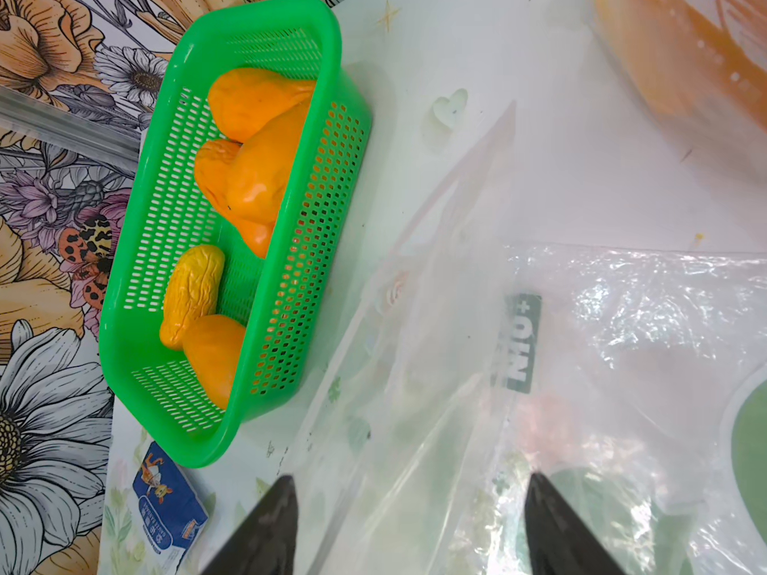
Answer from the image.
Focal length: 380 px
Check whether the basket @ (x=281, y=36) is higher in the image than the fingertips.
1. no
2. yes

2.

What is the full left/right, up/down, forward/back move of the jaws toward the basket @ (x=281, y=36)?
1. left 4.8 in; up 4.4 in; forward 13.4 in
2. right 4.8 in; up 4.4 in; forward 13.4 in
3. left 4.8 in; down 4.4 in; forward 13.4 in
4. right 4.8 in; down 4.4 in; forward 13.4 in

1.

